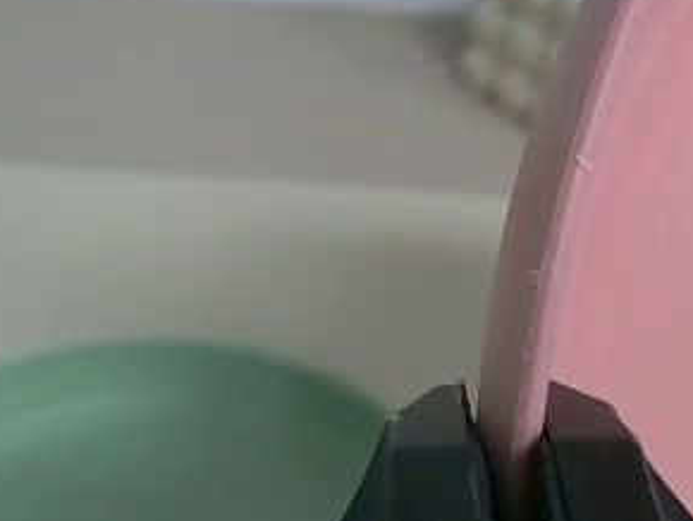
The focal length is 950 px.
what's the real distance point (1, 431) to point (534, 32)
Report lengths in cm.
I'd say 31.5cm.
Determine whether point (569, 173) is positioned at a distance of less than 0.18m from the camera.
yes
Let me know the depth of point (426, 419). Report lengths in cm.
It's roughly 8.5cm from the lens.
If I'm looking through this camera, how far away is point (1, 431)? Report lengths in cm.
It's roughly 27.9cm from the lens.
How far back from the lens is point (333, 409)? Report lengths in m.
Depth: 0.290m.
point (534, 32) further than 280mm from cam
yes
